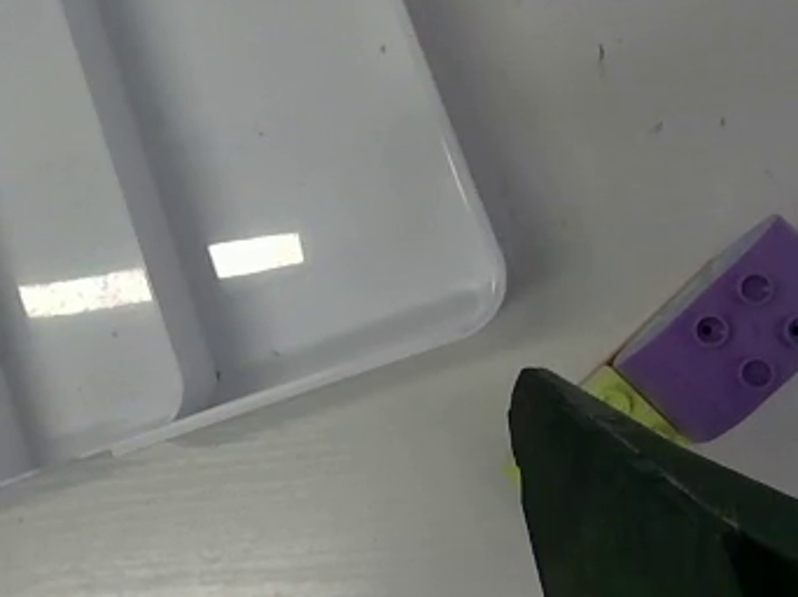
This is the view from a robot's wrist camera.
Question: Where would the purple brick near 768,301 land, top or bottom, once the image is given a quarter-turn counterclockwise?
Answer: top

Question: Which direction, right or left, would you tug the purple brick near 768,301 to get it farther from the middle of the image?
Answer: right

